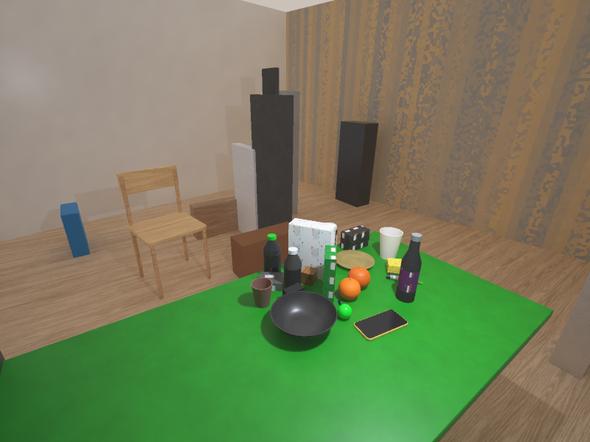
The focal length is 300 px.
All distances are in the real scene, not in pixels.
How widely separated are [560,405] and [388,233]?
4.090 feet

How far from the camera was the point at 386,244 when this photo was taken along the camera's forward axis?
1.192 meters

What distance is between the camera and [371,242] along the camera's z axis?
1.369 metres

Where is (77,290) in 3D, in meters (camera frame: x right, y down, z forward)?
(-1.615, 0.518, 2.230)

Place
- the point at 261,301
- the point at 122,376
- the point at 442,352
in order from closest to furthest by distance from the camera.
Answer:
the point at 122,376 < the point at 442,352 < the point at 261,301

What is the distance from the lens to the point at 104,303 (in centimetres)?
209.5

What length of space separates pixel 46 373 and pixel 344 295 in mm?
796

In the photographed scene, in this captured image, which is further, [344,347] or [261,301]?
[261,301]

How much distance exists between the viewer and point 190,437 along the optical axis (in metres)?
0.583

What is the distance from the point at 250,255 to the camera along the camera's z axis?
2286mm

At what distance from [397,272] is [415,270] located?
0.639 ft

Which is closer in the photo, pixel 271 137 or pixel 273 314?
pixel 273 314

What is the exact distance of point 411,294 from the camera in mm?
960

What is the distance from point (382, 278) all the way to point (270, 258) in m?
0.418

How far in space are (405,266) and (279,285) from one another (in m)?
0.411

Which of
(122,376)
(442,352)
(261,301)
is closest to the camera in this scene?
(122,376)

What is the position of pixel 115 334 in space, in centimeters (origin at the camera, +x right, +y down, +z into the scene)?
(-49.4, 31.4, 82.5)

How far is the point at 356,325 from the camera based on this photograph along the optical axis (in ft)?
2.831

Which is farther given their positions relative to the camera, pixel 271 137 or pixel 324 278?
pixel 271 137

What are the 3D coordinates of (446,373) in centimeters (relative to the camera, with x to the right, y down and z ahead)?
(36.8, 36.9, 72.7)

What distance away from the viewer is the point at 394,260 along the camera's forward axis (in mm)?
1145

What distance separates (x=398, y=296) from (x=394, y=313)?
0.086 m

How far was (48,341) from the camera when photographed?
1773 millimetres
